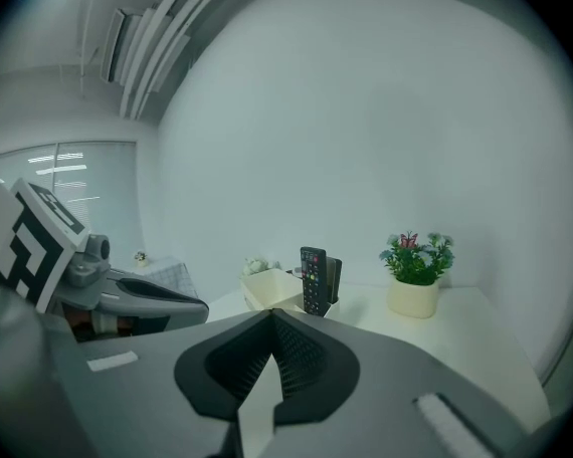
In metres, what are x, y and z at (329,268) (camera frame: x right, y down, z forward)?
(0.072, 0.065, 0.245)

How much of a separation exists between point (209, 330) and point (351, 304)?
405 millimetres

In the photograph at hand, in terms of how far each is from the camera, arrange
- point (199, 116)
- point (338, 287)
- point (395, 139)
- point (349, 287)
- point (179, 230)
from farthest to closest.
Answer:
1. point (179, 230)
2. point (199, 116)
3. point (349, 287)
4. point (395, 139)
5. point (338, 287)

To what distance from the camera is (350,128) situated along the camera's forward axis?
0.410 meters

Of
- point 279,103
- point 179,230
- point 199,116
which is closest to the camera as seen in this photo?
point 279,103

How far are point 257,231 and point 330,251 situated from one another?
334 millimetres

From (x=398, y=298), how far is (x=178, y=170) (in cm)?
162.5

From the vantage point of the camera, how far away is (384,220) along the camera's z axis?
402mm

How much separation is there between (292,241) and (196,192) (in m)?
0.816

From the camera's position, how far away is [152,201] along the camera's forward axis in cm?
153.2

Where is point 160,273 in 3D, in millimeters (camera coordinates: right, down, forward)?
(-1200, 418, 1144)

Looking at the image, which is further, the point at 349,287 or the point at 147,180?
the point at 147,180

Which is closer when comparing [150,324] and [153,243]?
[150,324]

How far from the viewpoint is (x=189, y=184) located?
1.016 metres

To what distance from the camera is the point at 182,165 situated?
3.504 ft

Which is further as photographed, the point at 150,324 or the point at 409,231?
the point at 409,231

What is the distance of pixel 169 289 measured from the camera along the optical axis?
0.122 m

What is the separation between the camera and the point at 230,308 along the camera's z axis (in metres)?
0.422

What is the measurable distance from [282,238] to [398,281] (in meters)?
0.422

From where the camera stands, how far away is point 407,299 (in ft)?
0.895

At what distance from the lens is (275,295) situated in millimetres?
444

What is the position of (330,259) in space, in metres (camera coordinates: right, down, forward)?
(0.073, 0.050, 0.245)

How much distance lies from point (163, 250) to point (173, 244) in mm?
371
